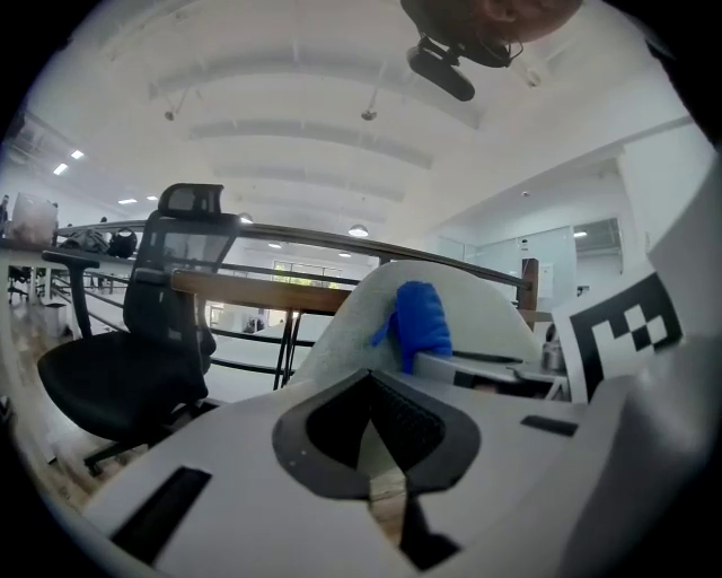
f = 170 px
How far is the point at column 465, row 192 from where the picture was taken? 2195 mm
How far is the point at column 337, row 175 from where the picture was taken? 3749 mm
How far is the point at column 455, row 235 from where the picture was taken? 3759 mm
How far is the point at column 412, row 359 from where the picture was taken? 157 mm
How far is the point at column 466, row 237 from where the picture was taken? 3777 mm
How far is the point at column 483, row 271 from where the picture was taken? 1069 mm
